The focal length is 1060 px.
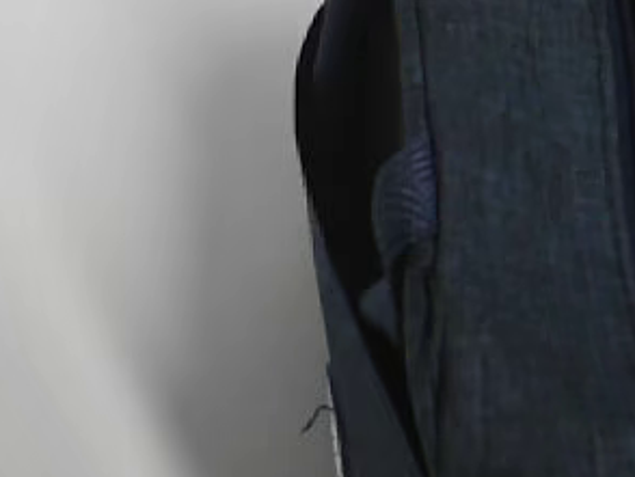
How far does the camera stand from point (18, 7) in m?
0.458

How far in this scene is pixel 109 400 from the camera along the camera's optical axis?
37.1 cm

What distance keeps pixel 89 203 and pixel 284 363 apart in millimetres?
98

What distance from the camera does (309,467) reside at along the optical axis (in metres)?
0.366

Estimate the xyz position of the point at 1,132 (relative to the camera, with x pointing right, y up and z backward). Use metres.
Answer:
(-0.122, 0.042, -0.423)

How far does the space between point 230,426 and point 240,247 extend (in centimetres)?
7.0

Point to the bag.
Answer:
(532,210)

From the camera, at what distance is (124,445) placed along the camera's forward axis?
1.193 feet

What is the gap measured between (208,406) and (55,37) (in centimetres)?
17.7

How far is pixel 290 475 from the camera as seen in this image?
0.364m

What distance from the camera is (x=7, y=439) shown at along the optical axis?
0.361 metres

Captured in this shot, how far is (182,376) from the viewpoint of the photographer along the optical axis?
1.240 ft

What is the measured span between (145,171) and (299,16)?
0.107 metres

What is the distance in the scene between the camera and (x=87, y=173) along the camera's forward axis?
0.417 m

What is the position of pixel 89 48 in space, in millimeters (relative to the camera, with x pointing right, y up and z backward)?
(-95, 80, -450)
